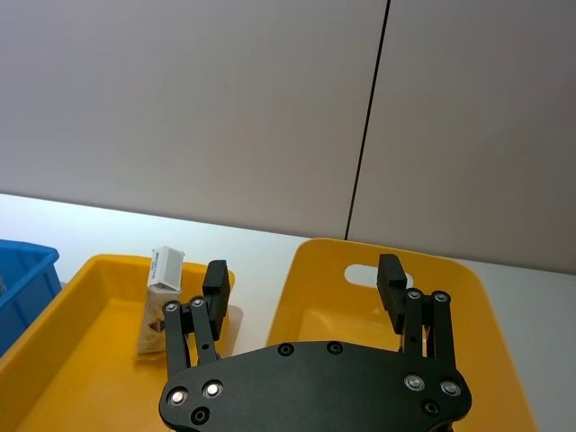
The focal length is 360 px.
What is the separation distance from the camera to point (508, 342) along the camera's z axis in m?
0.456

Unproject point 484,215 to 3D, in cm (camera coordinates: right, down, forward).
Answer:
(29.1, 0.0, 52.3)

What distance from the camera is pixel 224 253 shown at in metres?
0.548

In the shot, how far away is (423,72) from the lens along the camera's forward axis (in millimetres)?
424

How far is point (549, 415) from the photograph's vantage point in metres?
0.382

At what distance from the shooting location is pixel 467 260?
1.893 ft

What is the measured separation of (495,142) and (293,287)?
321 millimetres

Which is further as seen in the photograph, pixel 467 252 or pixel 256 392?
pixel 467 252

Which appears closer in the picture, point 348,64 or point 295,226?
point 348,64

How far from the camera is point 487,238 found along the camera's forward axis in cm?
54.6

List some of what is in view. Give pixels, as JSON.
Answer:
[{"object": "beige patterned carton", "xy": [163, 297]}]

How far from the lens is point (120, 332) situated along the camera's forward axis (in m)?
0.412

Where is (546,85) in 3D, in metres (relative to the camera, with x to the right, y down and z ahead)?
(0.299, -0.152, 0.407)

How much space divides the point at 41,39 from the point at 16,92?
105 millimetres

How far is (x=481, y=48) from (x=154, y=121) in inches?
17.18

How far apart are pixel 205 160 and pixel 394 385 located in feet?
1.593

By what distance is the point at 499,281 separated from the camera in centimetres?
54.3

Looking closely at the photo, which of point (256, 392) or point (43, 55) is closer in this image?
point (256, 392)
